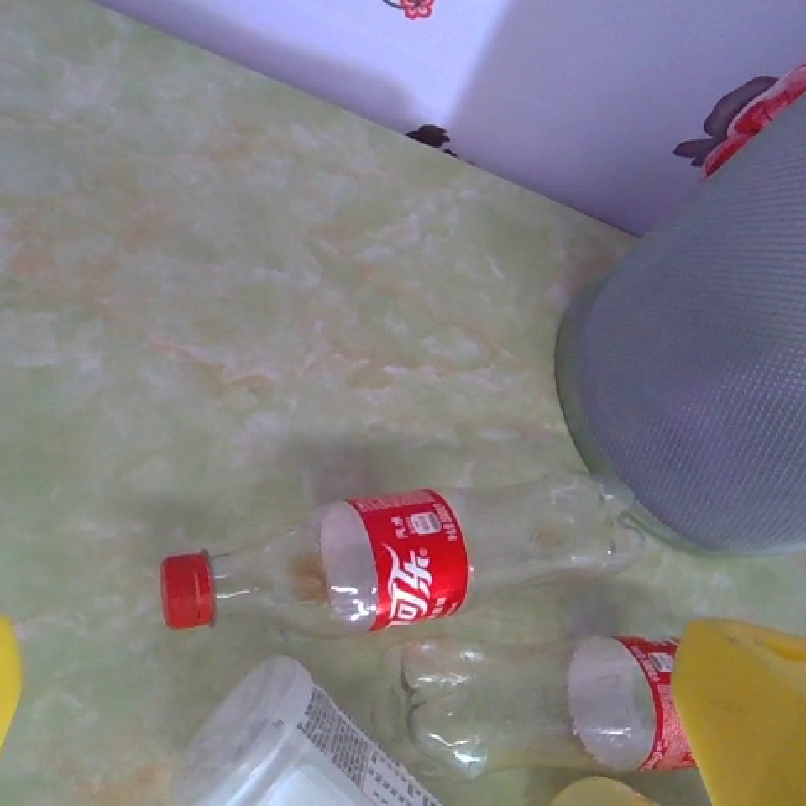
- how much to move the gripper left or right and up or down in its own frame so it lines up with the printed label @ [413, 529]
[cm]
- The alignment correction needed for the printed label @ [413, 529] in the gripper's frame is 2.9 centimetres right and 11.8 centimetres down.
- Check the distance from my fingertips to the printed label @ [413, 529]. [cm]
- The fingertips are 19.9 centimetres from the printed label @ [413, 529].
